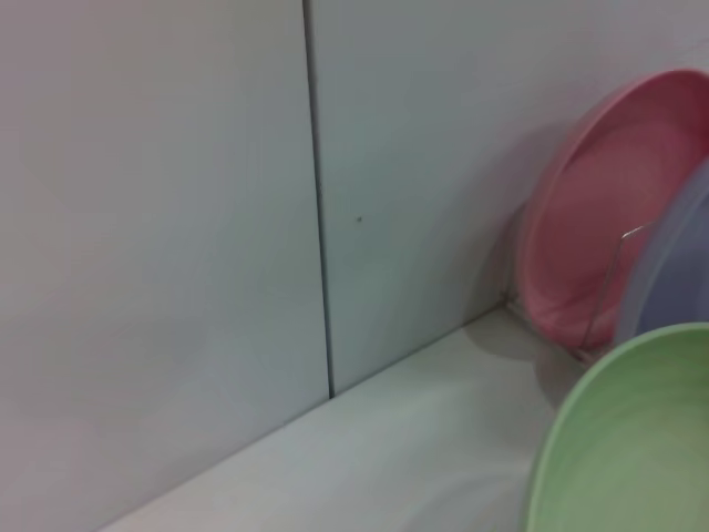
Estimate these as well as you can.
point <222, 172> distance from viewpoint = 33.8 cm.
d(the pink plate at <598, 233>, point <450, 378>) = 14.9 cm.
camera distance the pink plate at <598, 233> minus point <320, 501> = 7.6 cm.
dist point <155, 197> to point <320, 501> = 21.1 cm.
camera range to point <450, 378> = 48.9 cm.
